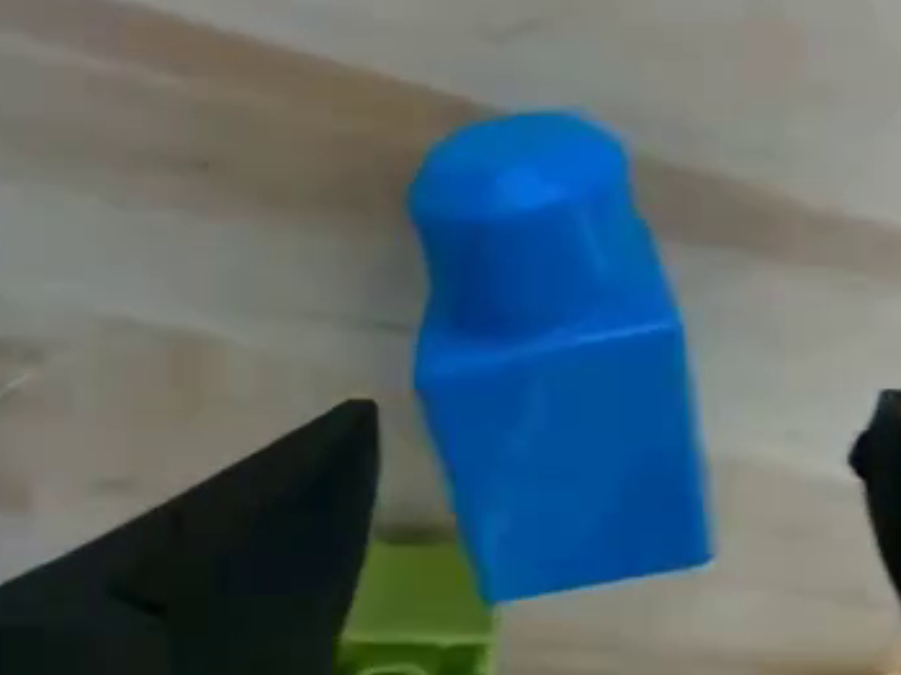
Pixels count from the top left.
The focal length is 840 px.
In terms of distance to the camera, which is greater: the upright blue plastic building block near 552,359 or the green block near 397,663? That would be the green block.
